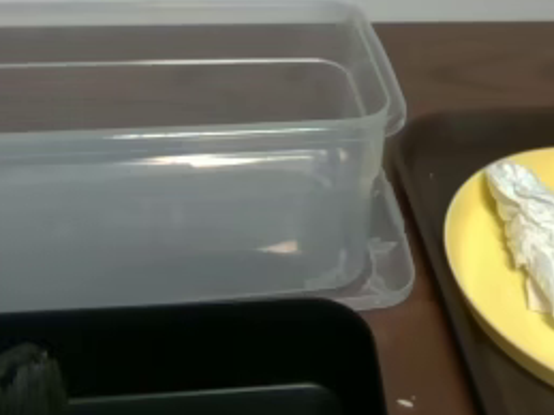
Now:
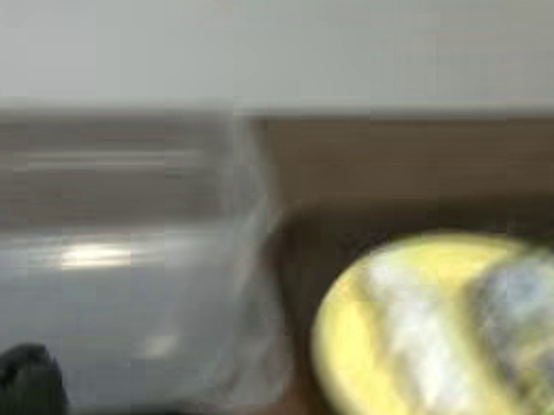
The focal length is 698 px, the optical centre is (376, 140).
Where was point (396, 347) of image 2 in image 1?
[524, 254]
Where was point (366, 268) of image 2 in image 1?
[493, 174]
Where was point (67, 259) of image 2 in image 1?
[197, 156]
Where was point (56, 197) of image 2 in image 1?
[186, 96]
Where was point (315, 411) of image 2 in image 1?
[444, 312]
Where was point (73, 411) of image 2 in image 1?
[209, 299]
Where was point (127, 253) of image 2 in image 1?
[255, 151]
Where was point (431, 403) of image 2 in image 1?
out of view
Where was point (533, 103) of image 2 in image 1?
out of view
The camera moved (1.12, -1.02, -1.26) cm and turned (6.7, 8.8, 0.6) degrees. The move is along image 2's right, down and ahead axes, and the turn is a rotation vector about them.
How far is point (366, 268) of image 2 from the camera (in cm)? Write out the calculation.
In image 1: (493, 174)
Lens distortion: small
Without the rotation = (493, 174) rotated by (-6.7, -8.8, -0.6) degrees = (386, 255)
Parallax in x = 386 - 366 = 20 px
Pixels from centre = 386 - 376 = 10 px
Depth = (focal length · move right - pixels from centre · move ahead) / parallax = (698 · 1.12 - 10 · (-1.26)) / 20 = (781.76 - (-12.6)) / 20 = 794.36 / 20 = 39.7 cm
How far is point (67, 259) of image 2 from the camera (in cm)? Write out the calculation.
In image 1: (197, 156)
Lens distortion: small
Without the rotation = (197, 156) rotated by (-6.7, -8.8, -0.6) degrees = (75, 244)
Parallax in y = 244 - 259 = -15 px
Pixels from centre = 244 - 140 = 104 px
Depth = (focal length · move down - pixels from centre · move ahead) / parallax = (698 · (-1.02) - 104 · (-1.26)) / (-15) = (-711.96 - (-131.04)) / (-15) = -580.92 / (-15) = 38.7 cm
